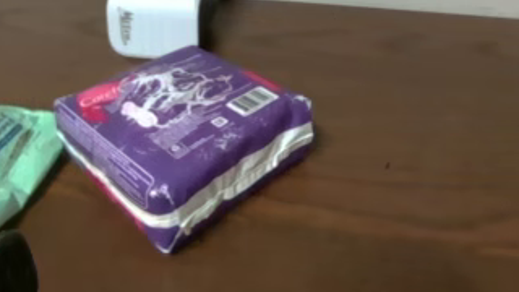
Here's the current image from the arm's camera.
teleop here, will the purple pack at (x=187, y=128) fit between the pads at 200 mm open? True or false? true
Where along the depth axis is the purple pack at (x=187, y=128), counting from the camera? about 0.310 m
